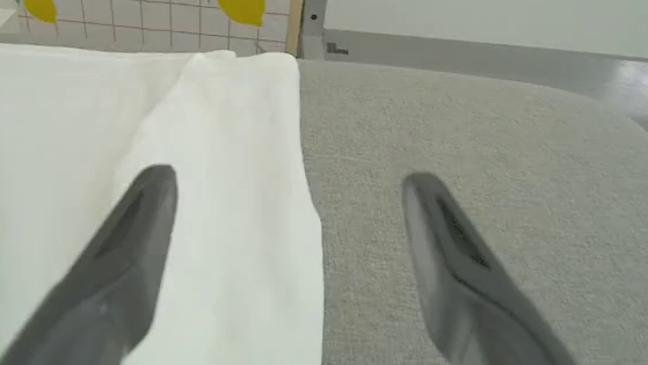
For my depth test, please say which of point [427, 16] and point [362, 81] is the farther object.
Options: point [362, 81] | point [427, 16]
point [427, 16]
Is point [573, 21] nearer the camera than point [348, 159] is?
Options: No | Yes
No
What distance is point [428, 121] from the camera at?
Options: 39.8 centimeters | 84.6 centimeters | 180.0 centimeters
39.8 centimeters
Could you tell me how far apart point [584, 187] and point [573, 21] really are?
Options: 90.3 centimeters | 149.4 centimeters | 247.3 centimeters
90.3 centimeters
